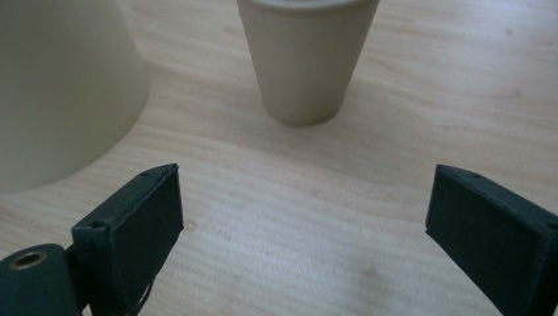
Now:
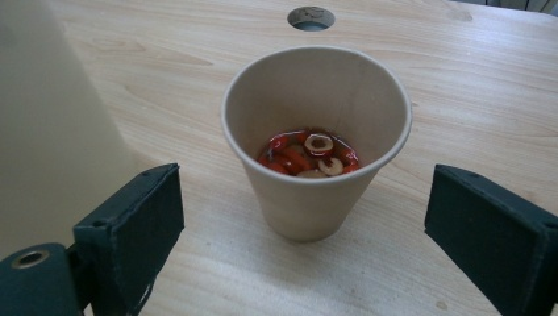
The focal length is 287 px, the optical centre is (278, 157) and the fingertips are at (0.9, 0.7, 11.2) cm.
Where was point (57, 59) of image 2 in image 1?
out of view
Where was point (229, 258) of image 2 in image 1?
[233, 138]
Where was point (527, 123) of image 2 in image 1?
[521, 34]
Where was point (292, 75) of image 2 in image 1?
out of view
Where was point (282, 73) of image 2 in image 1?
out of view
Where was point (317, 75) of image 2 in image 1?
out of view
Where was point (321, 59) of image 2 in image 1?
out of view
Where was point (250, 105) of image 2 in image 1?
out of view
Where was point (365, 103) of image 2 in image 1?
out of view
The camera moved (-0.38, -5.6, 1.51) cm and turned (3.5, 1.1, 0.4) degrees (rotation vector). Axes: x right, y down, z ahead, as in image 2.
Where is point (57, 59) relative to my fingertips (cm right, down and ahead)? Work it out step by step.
Same point in image 1: out of view, so can't triangulate
Estimated depth ~ 12.1 cm
Right of the camera = (x - centre x) * depth / focal length = (57 - 278) * 12.1 / 287 = -9.3 cm
Down from the camera = (y - centre y) * depth / focal length = (59 - 157) * 12.1 / 287 = -4.1 cm
Offset = (right, down, depth) - fingertips = (-9.3, -4.1, 12.1) - (0.9, 0.7, 11.2) = (-10.2, -4.8, 0.9) cm
Between the fingers? no
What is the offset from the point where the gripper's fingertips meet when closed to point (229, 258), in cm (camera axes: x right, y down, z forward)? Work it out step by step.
Same point in image 1: (233, 138)
Lens distortion: small
Without the rotation = (233, 138) rotated by (-3.5, -1.1, -0.4) degrees = (227, 156)
Parallax in y = 156 - 258 = -102 px
Pixels from centre = 156 - 157 = -1 px
Depth = (focal length * move down - pixels from centre * move ahead) / parallax = (287 * (-5.6) - (-1) * 1.51) / (-102) = (-1607.2 - (-1.51)) / (-102) = -1605.69 / (-102) = 15.7 cm
Right of the camera = (x - centre x) * depth / focal length = (229 - 278) * 15.7 / 287 = -2.7 cm
Down from the camera = (y - centre y) * depth / focal length = (258 - 157) * 15.7 / 287 = 5.5 cm
Offset = (right, down, depth) - fingertips = (-2.7, 5.5, 15.7) - (0.9, 0.7, 11.2) = (-3.6, 4.8, 4.5) cm
Between the fingers? no
